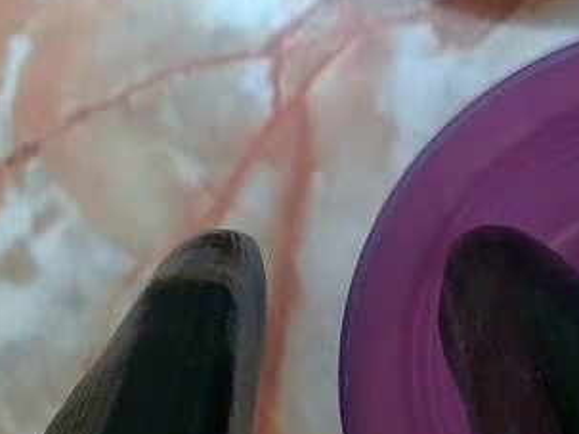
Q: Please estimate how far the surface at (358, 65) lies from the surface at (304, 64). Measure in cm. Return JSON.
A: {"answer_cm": 1.4}
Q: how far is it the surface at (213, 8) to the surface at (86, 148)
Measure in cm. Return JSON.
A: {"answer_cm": 5.0}
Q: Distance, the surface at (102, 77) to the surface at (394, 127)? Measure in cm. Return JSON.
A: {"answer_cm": 8.3}
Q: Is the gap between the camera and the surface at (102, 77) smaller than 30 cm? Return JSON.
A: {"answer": true}
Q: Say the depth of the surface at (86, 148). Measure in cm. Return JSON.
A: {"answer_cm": 20.7}
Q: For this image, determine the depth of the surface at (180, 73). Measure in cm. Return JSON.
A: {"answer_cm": 19.7}
